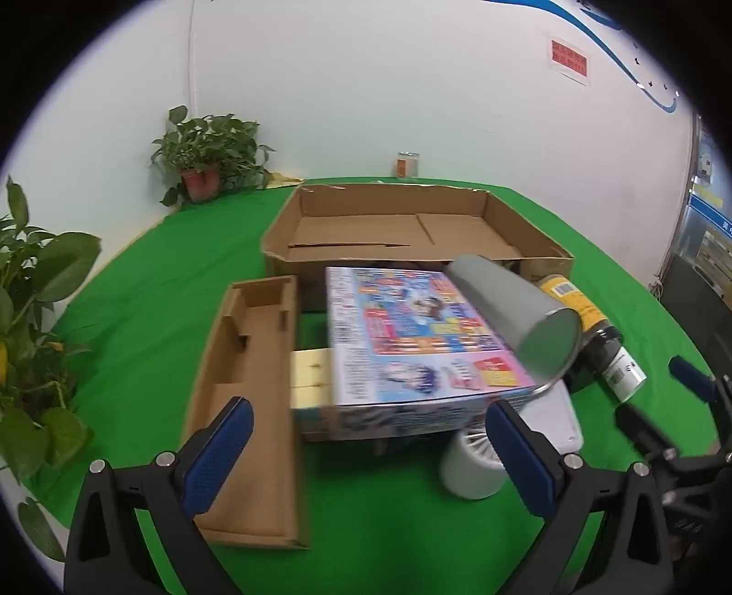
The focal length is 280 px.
Estimate how far from the lens the surface at column 541, row 136 is. I need it in millimeters. No need to be exact.
~897 millimetres.
Estimate how far from the lens the surface at column 575, row 249 is. I need it in millimeters. No need to be exact.
~573 millimetres.
Estimate how far from the lens the surface at column 535, row 502 is. I need it in millimeters. No need to be exact.
~60 millimetres.
Estimate how far from the lens the surface at column 311, row 438 is. I need it in millimeters. No need to be exact.
~216 millimetres.
Estimate how far from the lens the surface at column 175, row 170 is. I need it in millimeters. No need to be exact.
~782 millimetres.
Estimate how far from the lens the surface at column 211, row 339 is. I need it in millimeters. No need to be exact.
~237 millimetres.
please estimate depth for the surface at column 191, row 450
I need it in millimeters. No need to be exact.
~68 millimetres.
What's the distance between the surface at column 311, row 438 and the surface at column 175, row 170? I need it in millimeters. No need to be exact.
~1104 millimetres.
